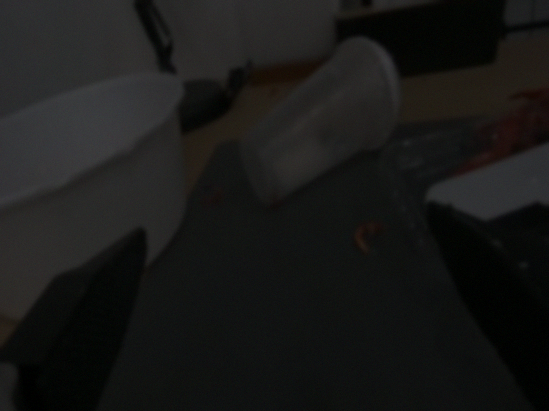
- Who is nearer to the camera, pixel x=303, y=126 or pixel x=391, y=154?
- Pixel x=391, y=154
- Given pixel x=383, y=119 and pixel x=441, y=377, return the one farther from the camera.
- Pixel x=383, y=119
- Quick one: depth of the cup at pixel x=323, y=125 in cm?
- 31.5 cm
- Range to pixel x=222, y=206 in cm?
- 34.2 cm
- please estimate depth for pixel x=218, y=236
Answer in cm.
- 30.7 cm
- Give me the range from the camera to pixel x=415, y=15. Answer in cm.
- 47.6 cm
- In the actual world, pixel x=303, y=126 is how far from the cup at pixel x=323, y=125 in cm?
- 2.1 cm
